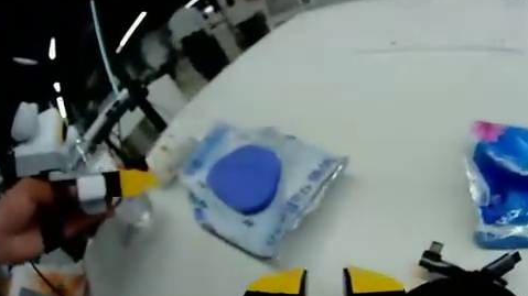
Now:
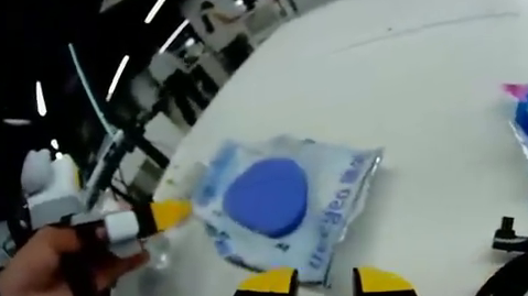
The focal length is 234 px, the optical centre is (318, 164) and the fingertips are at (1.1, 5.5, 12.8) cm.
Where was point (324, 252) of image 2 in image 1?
[279, 235]
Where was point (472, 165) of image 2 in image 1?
[425, 189]
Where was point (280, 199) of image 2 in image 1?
[255, 183]
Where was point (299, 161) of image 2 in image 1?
[278, 153]
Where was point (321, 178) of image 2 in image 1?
[292, 172]
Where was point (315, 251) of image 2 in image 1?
[273, 232]
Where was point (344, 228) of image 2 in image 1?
[298, 218]
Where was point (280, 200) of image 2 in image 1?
[254, 184]
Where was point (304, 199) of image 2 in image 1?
[274, 187]
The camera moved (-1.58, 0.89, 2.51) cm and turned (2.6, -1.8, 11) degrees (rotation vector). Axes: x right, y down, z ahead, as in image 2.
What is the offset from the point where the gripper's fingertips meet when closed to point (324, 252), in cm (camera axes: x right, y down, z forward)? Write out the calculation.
Same point in image 1: (279, 235)
Lens distortion: small
Without the rotation = (279, 235) rotated by (-2.6, 1.8, -11) degrees = (301, 252)
Shift in x = 301 - 324 = -23 px
Pixels from centre = 301 - 318 = -17 px
Depth = (focal length * move right - pixels from centre * move ahead) / shift = (234 * (-1.58) - (-17) * 2.51) / (-23) = (-369.72 - (-42.67)) / (-23) = -327.05 / (-23) = 14.2 cm
Right of the camera ≈ 0.4 cm
Down from the camera ≈ 5.7 cm
From the fingertips = (right, down, depth) - fingertips = (0.4, 5.7, 14.2) - (1.1, 5.5, 12.8) = (-0.7, 0.2, 1.4) cm
Between the fingers? maybe
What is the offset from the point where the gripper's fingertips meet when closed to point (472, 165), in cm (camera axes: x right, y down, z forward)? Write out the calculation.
Same point in image 1: (425, 189)
Lens distortion: too large to triangulate
Depth by eye ≈ 13.4 cm
Right of the camera ≈ 10.5 cm
Down from the camera ≈ 0.1 cm
From the fingertips = (right, down, depth) - fingertips = (10.5, 0.1, 13.4) - (1.1, 5.5, 12.8) = (9.4, -5.4, 0.6) cm
Between the fingers? no
